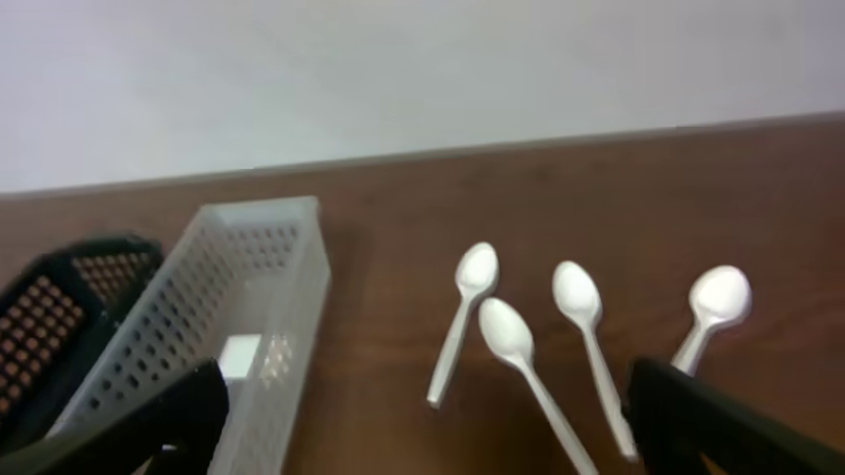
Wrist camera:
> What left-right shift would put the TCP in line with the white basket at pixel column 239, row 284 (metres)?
Best guess: 0.190 metres to the left.
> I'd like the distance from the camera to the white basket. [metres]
Roughly 0.448 metres.
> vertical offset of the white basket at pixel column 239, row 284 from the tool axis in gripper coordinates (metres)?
It's 0.161 metres down.
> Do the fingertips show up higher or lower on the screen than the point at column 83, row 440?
In the photo, the fingertips appear higher than the point at column 83, row 440.
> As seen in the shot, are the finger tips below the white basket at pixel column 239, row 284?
Yes.
